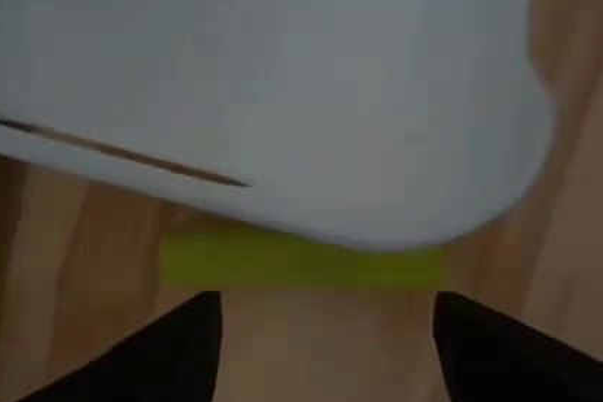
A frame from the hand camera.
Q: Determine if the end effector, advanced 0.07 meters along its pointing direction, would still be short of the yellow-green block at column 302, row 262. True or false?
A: false
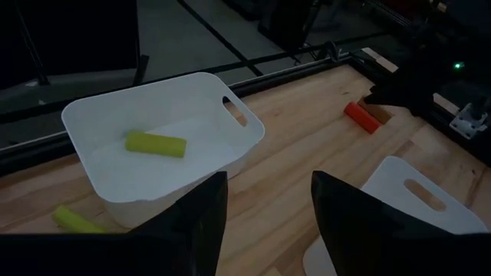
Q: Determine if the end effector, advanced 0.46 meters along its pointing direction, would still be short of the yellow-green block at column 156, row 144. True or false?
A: false
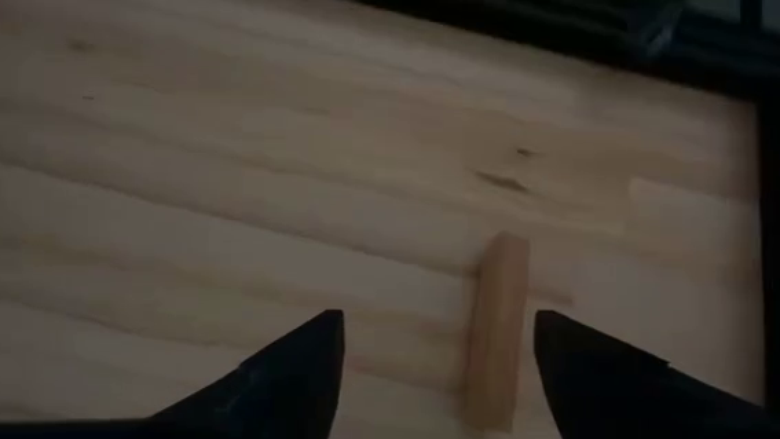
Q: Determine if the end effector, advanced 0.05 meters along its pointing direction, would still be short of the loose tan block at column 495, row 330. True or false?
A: true
